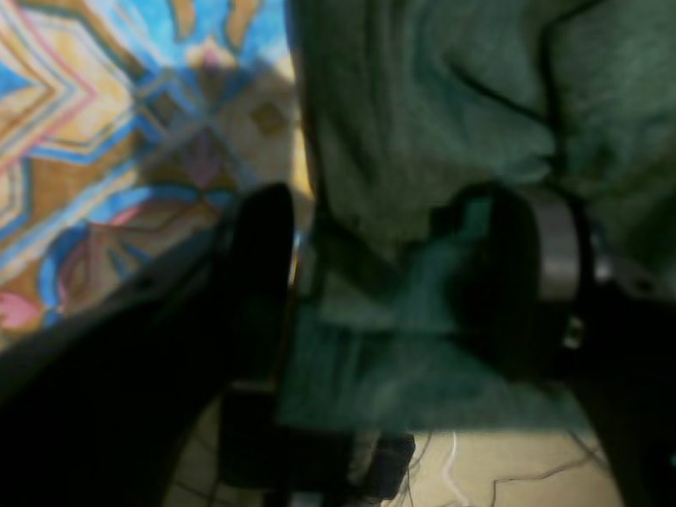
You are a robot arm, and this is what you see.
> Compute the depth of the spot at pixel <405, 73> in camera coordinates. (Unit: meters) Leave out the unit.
0.103
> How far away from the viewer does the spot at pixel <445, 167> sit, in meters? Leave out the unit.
0.107
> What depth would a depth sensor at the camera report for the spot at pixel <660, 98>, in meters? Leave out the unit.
0.106
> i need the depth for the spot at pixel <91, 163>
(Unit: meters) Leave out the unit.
0.138
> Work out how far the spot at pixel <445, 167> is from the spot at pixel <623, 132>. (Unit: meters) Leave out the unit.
0.047
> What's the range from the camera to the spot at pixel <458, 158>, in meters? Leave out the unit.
0.106
